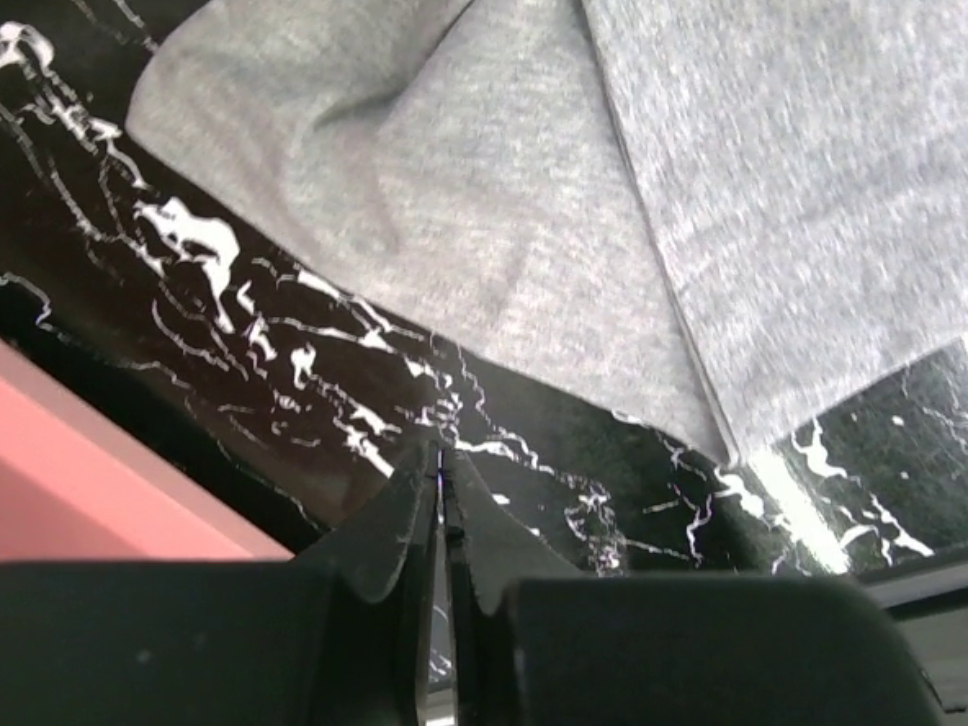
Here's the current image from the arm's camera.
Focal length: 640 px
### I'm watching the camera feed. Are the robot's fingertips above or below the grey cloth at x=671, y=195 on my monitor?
below

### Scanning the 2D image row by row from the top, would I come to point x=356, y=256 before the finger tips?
yes

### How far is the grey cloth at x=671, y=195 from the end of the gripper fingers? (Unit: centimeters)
11 centimeters

